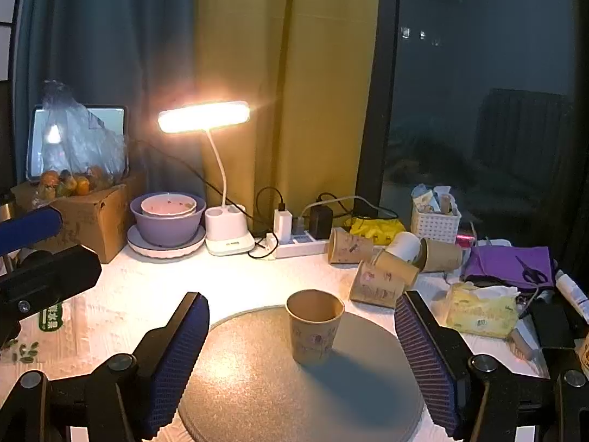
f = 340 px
Q: Imagine walking toward the camera from a point far beyond both objects along its line of sight. Which would you reach second, the desk lamp or the brown paper cup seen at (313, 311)?
A: the brown paper cup
Q: Does the desk lamp miss out on being the less distant of it and the yellow tissue pack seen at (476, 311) from the lens?
A: yes
Q: From the camera's view, to catch the yellow tissue pack before it topples sideways into the brown paper cup, put the support on its left or right side?
A: left
Q: If the yellow tissue pack and the brown paper cup were accidentally swapped, on which side of the yellow tissue pack would the brown paper cup then be, right or left?
A: right
